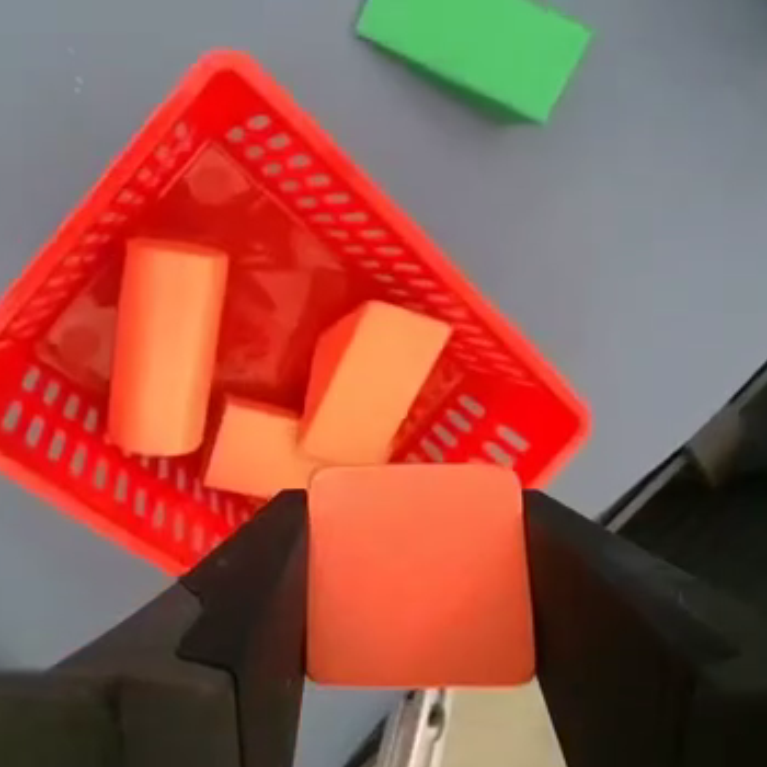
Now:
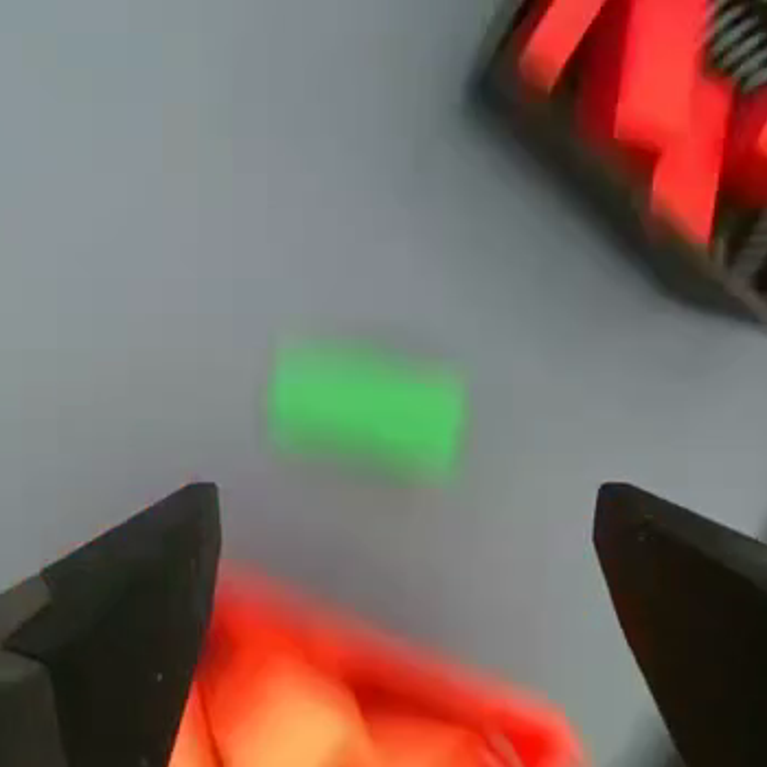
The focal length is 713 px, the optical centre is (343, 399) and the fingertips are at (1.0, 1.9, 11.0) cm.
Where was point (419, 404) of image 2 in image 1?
[539, 37]
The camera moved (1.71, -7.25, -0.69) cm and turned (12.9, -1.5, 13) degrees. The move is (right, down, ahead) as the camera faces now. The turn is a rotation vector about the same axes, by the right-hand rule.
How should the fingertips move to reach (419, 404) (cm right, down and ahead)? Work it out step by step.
Match in image 1: (539, 37)
Lens distortion: small
Without the rotation = (539, 37) rotated by (-12.9, 1.5, -13) degrees = (479, 186)
Parallax in y = 186 - 404 = -218 px
Pixels from centre = 186 - 399 = -213 px
Depth = (focal length × move down - pixels from centre × move ahead) / parallax = (713 × (-7.25) - (-213) × (-0.69)) / (-218) = (-5169.25 - 146.97) / (-218) = -5316.22 / (-218) = 24.4 cm
Right of the camera = (x - centre x) × depth / focal length = (419 - 343) × 24.4 / 713 = 2.6 cm
Down from the camera = (y - centre y) × depth / focal length = (404 - 399) × 24.4 / 713 = 0.2 cm
Offset = (right, down, depth) - fingertips = (2.6, 0.2, 24.4) - (1.0, 1.9, 11.0) = (1.6, -1.7, 13.4) cm
Is that point where the fingertips would close? no
